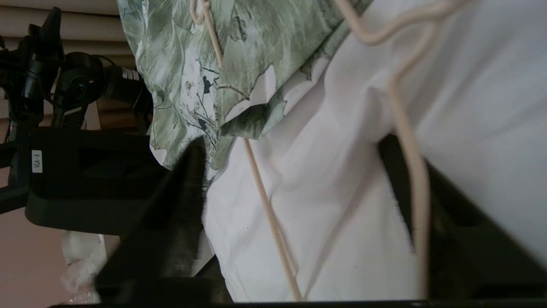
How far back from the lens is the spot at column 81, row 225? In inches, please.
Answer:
15.5 in
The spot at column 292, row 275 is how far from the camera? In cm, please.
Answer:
15.5 cm
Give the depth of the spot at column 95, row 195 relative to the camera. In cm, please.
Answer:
37.4 cm
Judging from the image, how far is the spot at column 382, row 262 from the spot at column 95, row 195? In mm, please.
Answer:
395 mm
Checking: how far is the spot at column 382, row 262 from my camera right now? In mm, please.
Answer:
98 mm
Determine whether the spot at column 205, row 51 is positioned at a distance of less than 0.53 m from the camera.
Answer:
Yes
